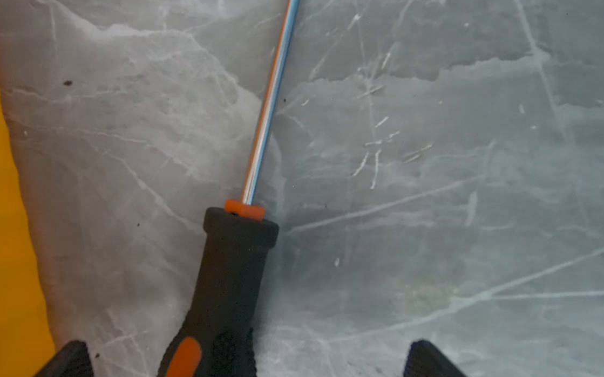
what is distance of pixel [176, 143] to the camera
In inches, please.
Roughly 5.1 in.
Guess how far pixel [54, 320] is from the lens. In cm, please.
Roughly 13.0 cm.
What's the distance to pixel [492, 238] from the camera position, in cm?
Roughly 13.3 cm.
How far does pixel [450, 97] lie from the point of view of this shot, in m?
Roughly 0.131 m.
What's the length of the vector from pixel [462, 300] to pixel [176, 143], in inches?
Roughly 4.4 in.
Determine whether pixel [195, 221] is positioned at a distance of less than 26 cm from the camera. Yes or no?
Yes.
